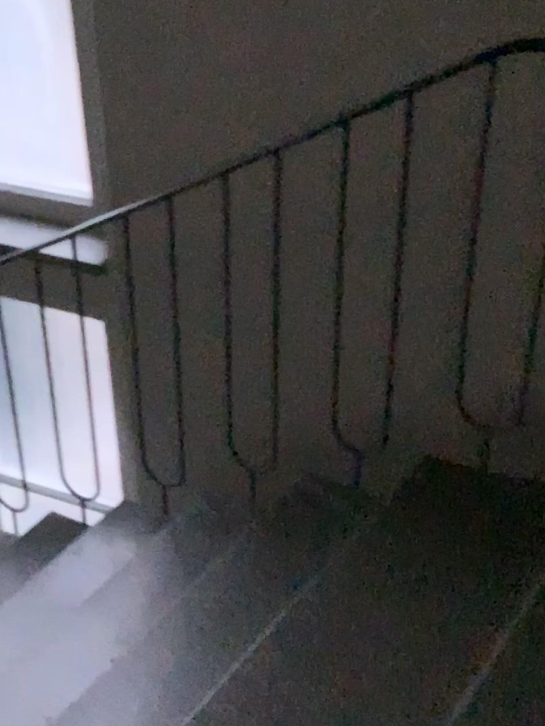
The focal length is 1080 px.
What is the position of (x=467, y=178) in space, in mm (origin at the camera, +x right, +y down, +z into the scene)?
(443, -419, 2439)

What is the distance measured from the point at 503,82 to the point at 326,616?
120cm

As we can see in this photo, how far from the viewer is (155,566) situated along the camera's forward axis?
2.49 meters

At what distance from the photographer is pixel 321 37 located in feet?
8.23

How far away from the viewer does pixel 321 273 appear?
9.24ft

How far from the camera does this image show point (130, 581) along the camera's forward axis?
2487 millimetres

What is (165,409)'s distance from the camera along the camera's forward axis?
124 inches

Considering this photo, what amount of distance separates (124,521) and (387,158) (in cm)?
122

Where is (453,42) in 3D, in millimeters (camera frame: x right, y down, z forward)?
(400, -712, 2388)

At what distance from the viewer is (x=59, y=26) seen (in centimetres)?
308

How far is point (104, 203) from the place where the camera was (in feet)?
10.3

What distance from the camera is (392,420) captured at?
2.90 metres

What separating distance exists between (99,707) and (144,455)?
124 centimetres

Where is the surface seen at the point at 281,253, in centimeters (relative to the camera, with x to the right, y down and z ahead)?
(2, -29, 282)

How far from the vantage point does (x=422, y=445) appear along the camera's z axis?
2908mm

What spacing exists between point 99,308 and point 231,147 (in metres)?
0.78
